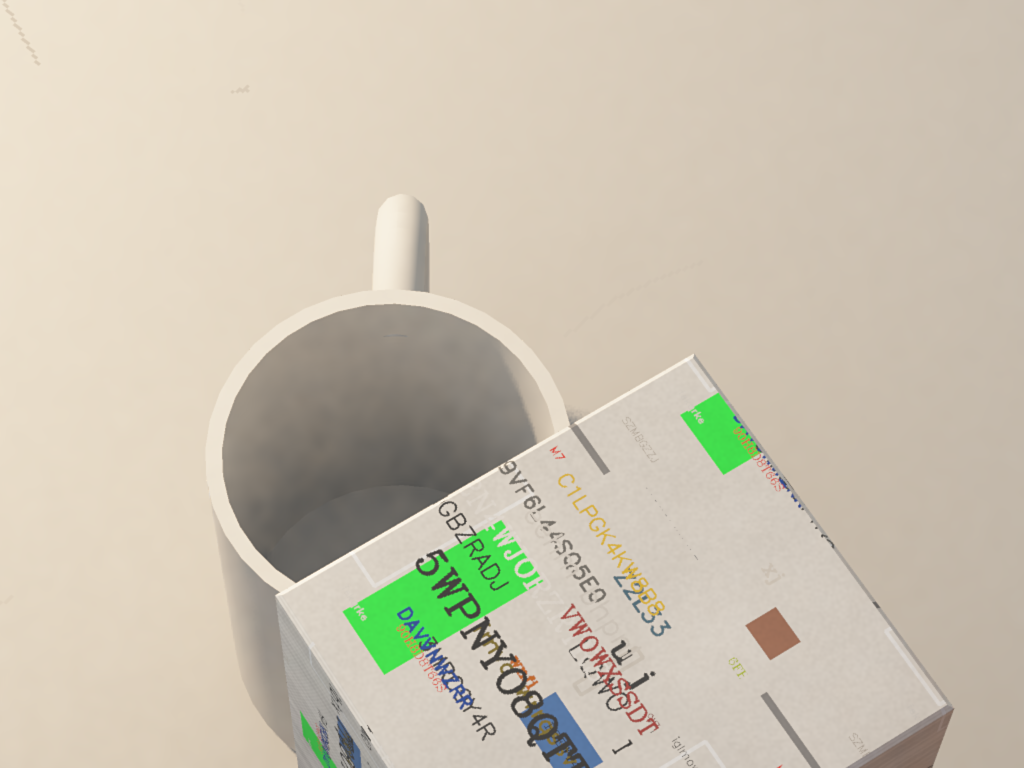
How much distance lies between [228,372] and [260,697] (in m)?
0.079

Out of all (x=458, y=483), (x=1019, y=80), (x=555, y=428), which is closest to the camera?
(x=555, y=428)

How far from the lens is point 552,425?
2.052 ft

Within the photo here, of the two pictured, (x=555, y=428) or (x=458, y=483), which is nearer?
(x=555, y=428)

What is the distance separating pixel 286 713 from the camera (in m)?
0.671

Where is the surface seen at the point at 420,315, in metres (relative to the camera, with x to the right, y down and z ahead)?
(-0.017, -0.013, 0.638)

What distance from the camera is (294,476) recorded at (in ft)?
2.250

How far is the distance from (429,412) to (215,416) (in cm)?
6.4

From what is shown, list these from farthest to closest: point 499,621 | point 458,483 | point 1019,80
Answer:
point 1019,80
point 458,483
point 499,621

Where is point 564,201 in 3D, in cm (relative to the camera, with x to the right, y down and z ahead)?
(1.1, -4.0, 74.3)

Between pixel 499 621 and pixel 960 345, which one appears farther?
pixel 960 345

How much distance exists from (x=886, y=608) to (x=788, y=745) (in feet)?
0.745

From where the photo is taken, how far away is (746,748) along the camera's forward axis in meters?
0.479

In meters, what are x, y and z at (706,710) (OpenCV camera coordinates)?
(0.027, 0.046, 0.482)

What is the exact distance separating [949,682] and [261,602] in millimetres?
155

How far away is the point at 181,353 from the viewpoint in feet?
2.384

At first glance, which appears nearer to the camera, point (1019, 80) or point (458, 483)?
point (458, 483)

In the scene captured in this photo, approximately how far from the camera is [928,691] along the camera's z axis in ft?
1.586

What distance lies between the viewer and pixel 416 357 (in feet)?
2.147

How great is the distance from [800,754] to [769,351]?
0.256m

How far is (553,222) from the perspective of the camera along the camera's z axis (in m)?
0.741

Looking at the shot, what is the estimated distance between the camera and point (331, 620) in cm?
48.7
